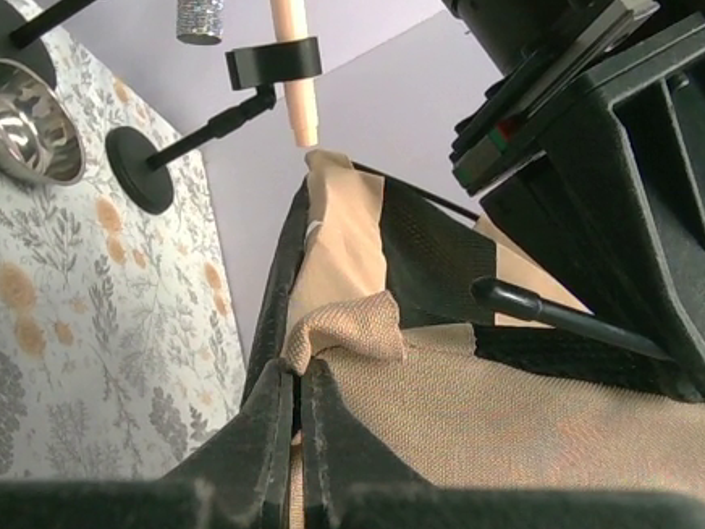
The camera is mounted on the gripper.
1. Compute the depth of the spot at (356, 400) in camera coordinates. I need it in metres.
Close to 0.148 metres.
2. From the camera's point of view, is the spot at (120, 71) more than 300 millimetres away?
Yes
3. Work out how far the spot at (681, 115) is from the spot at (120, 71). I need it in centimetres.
It's about 79.6 centimetres.
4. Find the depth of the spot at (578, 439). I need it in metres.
Around 0.171 metres.
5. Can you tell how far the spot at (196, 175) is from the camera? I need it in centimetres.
Looks like 90.9 centimetres.
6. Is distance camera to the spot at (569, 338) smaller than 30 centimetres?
Yes
